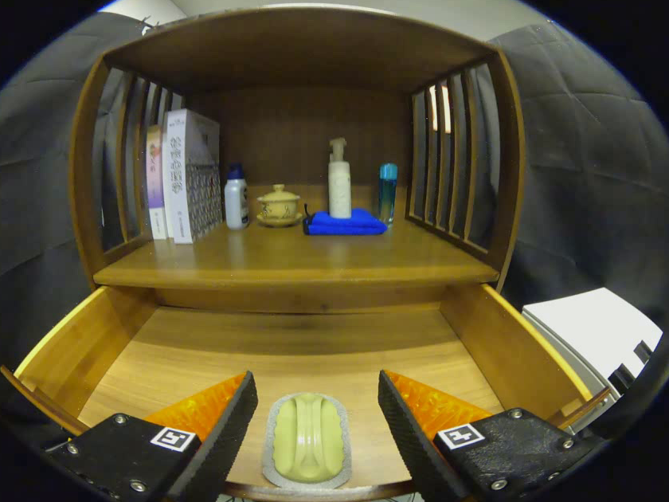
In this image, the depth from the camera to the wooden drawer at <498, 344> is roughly 24.5cm.
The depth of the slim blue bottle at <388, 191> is 49.6cm.
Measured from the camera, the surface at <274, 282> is 26.0cm away.
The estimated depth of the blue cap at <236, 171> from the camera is 41.9cm.
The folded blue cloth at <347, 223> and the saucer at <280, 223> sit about 12.1cm from each other.
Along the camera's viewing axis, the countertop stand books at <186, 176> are 33.7cm out.
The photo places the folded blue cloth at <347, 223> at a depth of 43.4cm.
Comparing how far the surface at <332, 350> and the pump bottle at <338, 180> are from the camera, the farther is the pump bottle at <338, 180>.
